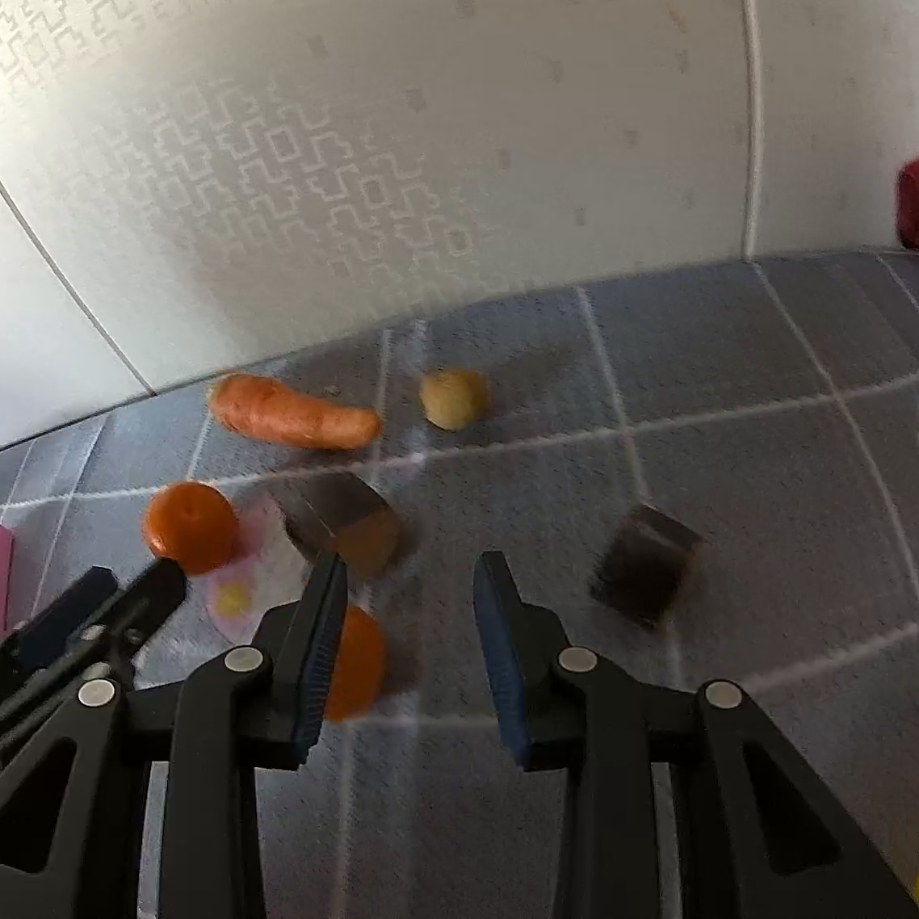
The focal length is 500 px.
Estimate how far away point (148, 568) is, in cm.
15.3
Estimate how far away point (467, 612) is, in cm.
16.1
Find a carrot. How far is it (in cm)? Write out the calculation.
Pixel: (256, 406)
Edge pixels: (284, 443), (300, 392)
Size in the image = √((300 − 284)² + (443 − 392)²) = 53 px
Real size ≈ 2.4 cm
Distance = focal length × real size / size in the image = 500 × 2.4 / 53 = 22.6 cm
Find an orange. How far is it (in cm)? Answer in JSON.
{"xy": [188, 523], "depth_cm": 18.5}
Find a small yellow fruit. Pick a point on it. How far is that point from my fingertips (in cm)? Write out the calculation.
Where the fingertips would meet: pixel (413, 570), depth ≈ 12.9 cm
Small yellow fruit: pixel (453, 396), depth ≈ 19.9 cm
Ahead = object depth − fingertip depth = 19.9 − 12.9 = 7.0 cm
Right of the fingertips ≈ 1.7 cm
Down from the fingertips ≈ -5.2 cm
Total distance = √(ahead² + right² + down²) = √(7.0² + 1.7² + (-5.2)²) = 8.9 cm
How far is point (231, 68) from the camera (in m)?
0.164
